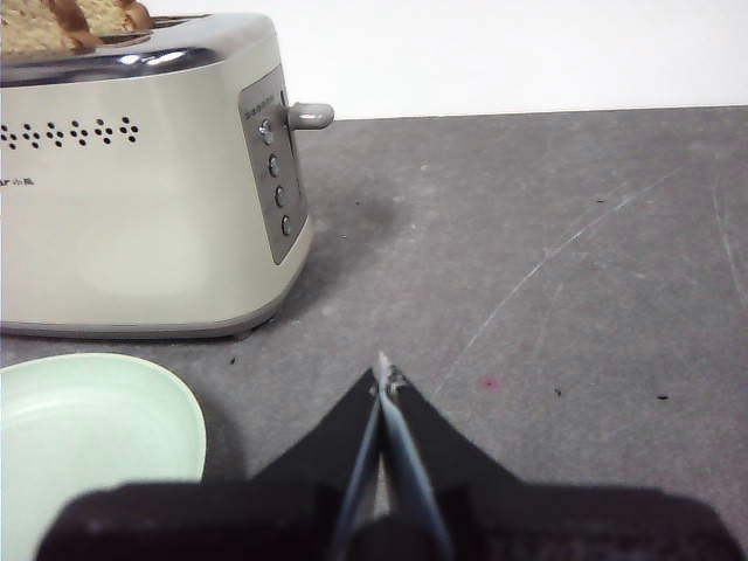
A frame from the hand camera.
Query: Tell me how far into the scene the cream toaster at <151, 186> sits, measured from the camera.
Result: 283 millimeters
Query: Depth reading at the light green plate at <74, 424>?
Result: 295 millimeters
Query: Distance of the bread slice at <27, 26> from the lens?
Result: 275 millimeters
